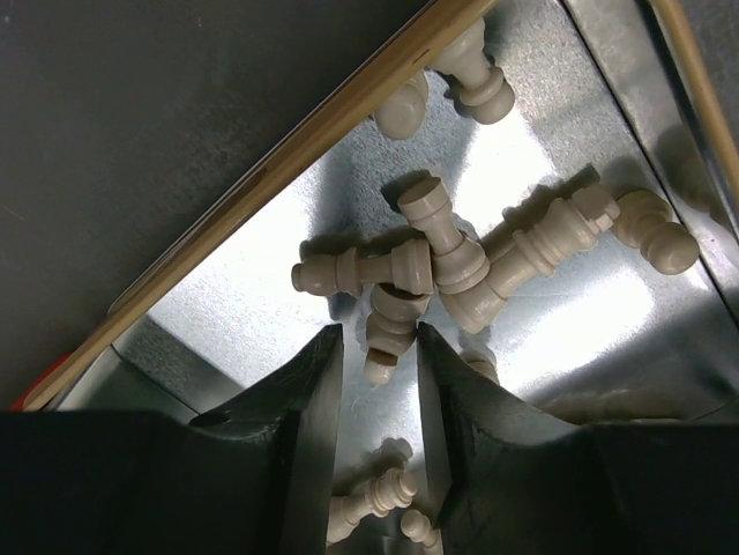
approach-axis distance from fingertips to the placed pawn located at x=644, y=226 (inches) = 0.3
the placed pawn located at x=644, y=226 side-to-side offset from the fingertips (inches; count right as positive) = 2.8
